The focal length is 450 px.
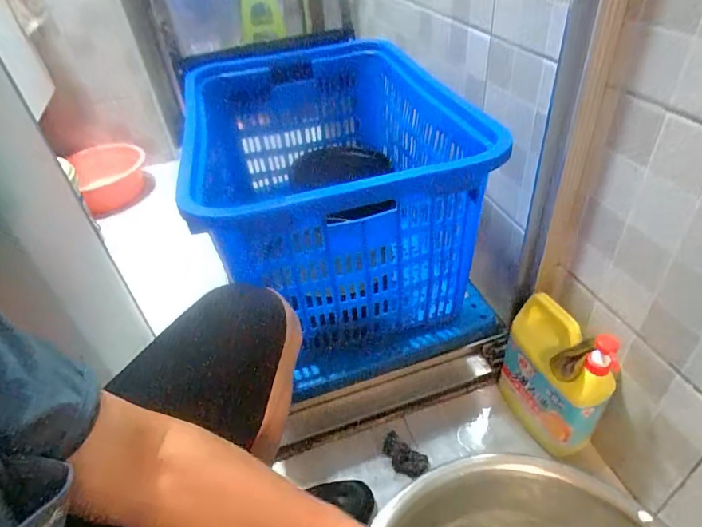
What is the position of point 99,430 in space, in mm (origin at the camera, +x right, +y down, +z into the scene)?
(-202, 134, 364)

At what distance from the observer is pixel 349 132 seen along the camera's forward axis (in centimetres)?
119.9

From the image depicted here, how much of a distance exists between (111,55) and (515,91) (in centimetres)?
155.8

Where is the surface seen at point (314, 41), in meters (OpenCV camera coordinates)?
(-0.088, -0.539, 1.097)

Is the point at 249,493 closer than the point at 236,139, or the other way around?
the point at 249,493

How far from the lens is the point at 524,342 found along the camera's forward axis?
0.77m

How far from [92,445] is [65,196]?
10.13 inches

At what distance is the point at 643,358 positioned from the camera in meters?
0.65

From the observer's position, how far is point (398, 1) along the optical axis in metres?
1.22

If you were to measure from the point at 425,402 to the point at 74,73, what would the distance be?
1.68 metres

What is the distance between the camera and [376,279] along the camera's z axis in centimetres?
71.6

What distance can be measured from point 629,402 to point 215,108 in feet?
3.45

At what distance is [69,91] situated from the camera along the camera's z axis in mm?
1658

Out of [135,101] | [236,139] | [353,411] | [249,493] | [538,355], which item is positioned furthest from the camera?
[135,101]

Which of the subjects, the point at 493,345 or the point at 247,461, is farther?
the point at 493,345

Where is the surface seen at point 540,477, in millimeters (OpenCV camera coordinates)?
(275, 311, 656)

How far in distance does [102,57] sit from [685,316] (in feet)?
6.33

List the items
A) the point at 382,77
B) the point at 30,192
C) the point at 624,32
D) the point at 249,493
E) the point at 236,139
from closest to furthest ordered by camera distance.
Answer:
the point at 249,493, the point at 30,192, the point at 624,32, the point at 382,77, the point at 236,139

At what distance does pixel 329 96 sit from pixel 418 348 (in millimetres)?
689

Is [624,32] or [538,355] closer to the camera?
[624,32]

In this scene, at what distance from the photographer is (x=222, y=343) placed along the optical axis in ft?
1.58

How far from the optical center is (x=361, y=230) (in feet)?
2.11

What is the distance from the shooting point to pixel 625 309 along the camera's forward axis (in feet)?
2.18
